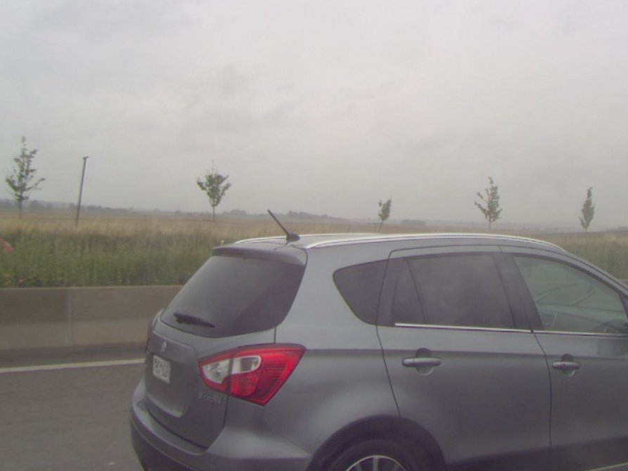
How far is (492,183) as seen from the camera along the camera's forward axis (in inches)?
1831

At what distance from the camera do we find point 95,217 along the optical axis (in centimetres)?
3179

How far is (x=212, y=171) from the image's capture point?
3625 centimetres

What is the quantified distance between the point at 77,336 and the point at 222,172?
35271 mm

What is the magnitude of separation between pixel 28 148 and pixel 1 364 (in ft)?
106

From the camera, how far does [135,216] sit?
33.7 metres

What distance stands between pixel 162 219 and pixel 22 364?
3172cm

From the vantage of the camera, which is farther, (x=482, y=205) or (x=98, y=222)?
(x=482, y=205)

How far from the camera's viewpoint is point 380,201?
4220 cm

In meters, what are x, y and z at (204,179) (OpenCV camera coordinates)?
(-5.78, -2.87, 36.80)

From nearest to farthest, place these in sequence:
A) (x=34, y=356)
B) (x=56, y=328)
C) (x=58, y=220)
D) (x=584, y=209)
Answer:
(x=34, y=356)
(x=56, y=328)
(x=58, y=220)
(x=584, y=209)

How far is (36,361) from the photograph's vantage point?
244cm

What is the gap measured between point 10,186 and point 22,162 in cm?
118

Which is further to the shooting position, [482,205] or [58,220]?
[482,205]

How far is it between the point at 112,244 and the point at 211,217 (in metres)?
26.3

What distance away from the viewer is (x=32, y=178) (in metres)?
32.7

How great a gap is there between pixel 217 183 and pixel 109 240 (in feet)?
85.8

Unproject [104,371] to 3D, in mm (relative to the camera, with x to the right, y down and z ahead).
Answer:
(-772, 481, 2574)

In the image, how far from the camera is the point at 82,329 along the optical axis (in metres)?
2.83

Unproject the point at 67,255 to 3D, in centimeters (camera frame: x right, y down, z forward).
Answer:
(-367, 29, 1044)

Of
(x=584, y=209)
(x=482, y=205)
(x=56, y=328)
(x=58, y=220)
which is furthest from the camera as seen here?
(x=584, y=209)

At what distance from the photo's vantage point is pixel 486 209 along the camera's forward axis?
4630 centimetres
